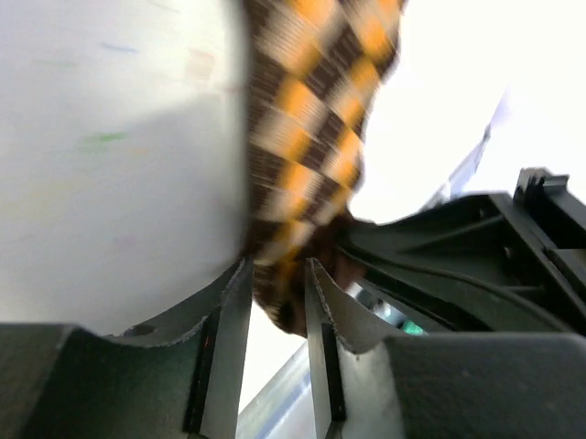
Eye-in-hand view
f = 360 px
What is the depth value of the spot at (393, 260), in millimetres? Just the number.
162
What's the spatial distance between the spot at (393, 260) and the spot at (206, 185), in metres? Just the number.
0.09
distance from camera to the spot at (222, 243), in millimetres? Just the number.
136
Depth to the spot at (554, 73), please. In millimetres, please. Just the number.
467
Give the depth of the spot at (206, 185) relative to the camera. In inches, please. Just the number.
4
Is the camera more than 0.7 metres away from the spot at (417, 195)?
No.
